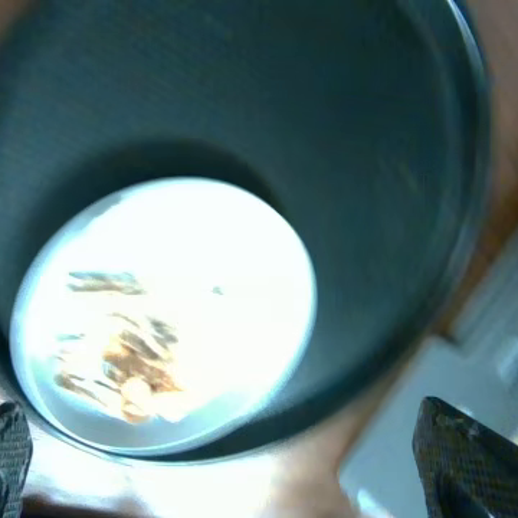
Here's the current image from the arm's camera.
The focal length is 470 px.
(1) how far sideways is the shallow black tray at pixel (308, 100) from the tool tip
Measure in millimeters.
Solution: Right 50 millimeters.
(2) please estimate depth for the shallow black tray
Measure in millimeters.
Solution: Around 281 millimeters.
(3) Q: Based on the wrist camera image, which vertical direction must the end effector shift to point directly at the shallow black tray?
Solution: Up.
